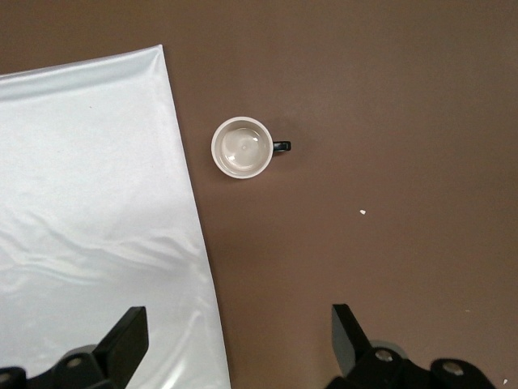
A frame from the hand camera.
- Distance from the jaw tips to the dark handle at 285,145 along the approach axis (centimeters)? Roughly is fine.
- roughly 36 centimeters
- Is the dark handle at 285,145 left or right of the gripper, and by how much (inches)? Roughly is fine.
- 2 inches to the right
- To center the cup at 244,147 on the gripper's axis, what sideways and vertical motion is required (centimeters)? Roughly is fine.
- 2 centimeters to the left, 10 centimeters up
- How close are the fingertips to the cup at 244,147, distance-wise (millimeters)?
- roughly 423 millimeters
